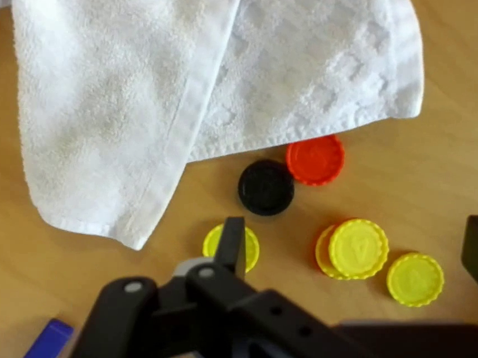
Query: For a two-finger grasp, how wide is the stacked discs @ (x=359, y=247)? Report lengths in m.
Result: 0.039 m.
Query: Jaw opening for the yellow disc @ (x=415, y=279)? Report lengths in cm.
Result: 3.3 cm.
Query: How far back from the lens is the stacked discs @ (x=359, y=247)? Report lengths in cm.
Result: 21.5 cm.
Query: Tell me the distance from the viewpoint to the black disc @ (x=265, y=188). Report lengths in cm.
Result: 22.7 cm.
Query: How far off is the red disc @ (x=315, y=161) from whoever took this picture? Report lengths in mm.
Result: 224 mm.
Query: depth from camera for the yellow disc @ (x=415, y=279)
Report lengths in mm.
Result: 234 mm.
